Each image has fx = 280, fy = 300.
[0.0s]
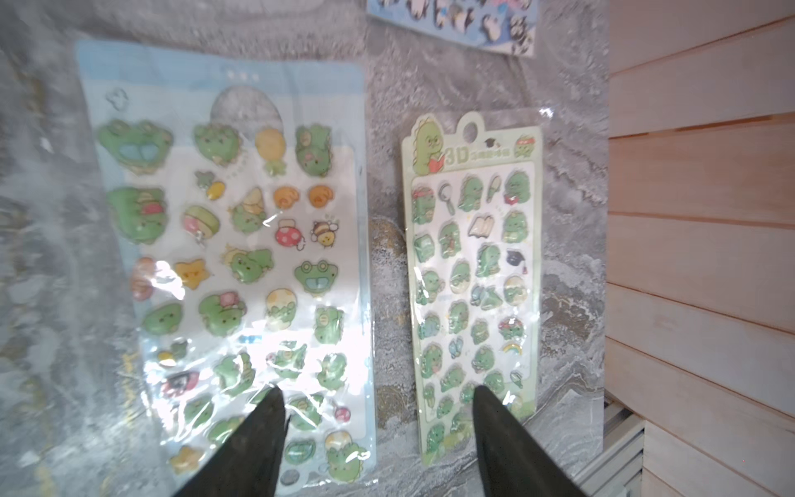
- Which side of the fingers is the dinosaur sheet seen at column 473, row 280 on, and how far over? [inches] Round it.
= right: 2
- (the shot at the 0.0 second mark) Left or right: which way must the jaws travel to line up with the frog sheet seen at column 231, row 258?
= left
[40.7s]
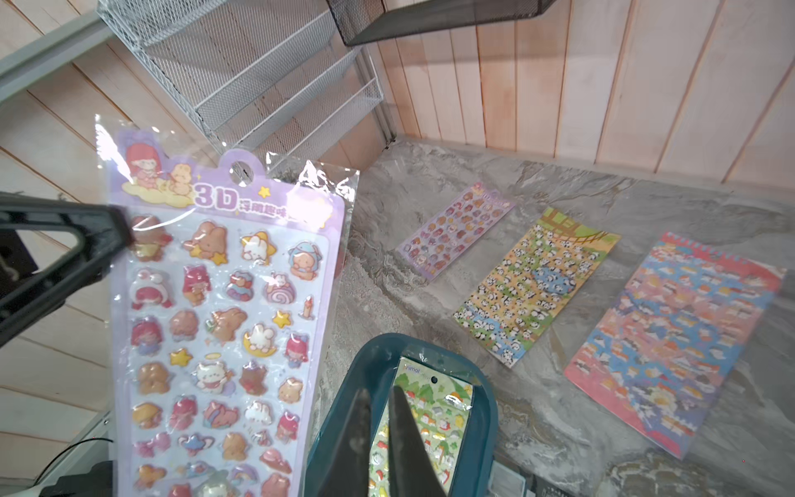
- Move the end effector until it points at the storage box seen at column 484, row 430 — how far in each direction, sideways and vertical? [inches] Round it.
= right: 4; down: 8
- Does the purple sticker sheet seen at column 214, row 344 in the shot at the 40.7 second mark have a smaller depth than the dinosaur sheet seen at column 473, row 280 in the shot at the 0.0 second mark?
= Yes.
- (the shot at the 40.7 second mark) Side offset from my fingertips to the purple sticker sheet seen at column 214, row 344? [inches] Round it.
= left: 3
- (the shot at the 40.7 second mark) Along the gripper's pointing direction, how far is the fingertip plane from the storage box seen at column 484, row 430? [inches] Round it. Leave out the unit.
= 5
